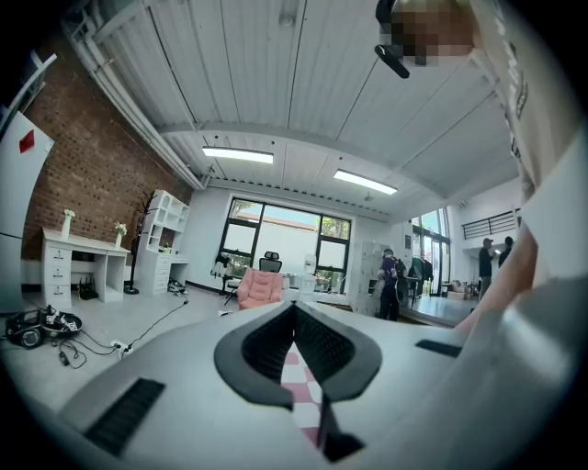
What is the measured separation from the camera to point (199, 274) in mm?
3020

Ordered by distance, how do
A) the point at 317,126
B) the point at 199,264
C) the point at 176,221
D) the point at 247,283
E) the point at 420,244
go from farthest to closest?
1. the point at 420,244
2. the point at 199,264
3. the point at 176,221
4. the point at 247,283
5. the point at 317,126

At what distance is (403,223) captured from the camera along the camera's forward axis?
395.4 centimetres

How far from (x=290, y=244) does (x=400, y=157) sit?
3.13 meters

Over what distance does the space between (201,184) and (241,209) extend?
4.085 ft

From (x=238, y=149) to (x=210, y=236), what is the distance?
235.0cm

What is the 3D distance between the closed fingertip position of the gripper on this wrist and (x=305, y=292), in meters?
3.18

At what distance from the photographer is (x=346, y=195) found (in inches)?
129.68

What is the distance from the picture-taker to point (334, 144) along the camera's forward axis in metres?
1.78

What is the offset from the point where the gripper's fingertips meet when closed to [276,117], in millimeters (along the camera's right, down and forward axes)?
(-241, -1672, 1469)

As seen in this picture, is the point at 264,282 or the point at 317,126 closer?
the point at 317,126

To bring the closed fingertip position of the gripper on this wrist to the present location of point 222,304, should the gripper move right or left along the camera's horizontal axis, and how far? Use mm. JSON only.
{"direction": "left", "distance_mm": 1428}

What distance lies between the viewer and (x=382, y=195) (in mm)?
2959

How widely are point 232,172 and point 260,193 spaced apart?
2.875ft

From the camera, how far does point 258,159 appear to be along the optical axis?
1.97 metres

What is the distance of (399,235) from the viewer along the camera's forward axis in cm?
386.8

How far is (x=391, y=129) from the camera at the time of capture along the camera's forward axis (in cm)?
135.7

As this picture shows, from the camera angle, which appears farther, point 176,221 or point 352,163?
point 176,221

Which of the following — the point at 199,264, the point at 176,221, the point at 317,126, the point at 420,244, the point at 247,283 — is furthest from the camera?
the point at 420,244

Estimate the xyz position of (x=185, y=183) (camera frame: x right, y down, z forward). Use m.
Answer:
(-2.752, -1.316, 2.898)

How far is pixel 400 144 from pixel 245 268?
4110mm

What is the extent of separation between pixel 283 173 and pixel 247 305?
2616 millimetres

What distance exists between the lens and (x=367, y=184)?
2084 millimetres

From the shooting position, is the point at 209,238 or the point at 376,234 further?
the point at 376,234

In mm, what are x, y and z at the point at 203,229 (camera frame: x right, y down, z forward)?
(-2324, -142, 3242)

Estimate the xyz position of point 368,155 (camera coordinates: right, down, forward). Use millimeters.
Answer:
(1182, -1232, 1830)

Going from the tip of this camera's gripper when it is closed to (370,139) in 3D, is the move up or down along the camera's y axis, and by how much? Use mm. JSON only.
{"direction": "up", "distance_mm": 1436}
